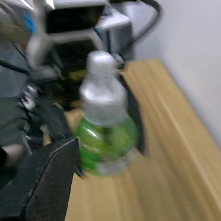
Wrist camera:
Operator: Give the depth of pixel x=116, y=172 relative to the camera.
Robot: around 169 millimeters
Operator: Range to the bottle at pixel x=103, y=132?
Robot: around 147 millimeters
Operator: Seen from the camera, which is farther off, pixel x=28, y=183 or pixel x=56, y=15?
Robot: pixel x=56, y=15
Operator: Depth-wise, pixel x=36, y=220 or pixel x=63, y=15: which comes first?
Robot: pixel x=36, y=220
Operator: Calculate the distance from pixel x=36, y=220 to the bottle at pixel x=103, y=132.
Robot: around 85 millimeters
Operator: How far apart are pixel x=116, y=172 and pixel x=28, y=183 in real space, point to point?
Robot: around 107 millimeters
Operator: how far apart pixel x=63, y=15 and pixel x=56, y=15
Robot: around 5 millimeters
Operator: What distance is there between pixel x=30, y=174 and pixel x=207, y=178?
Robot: around 329 millimeters
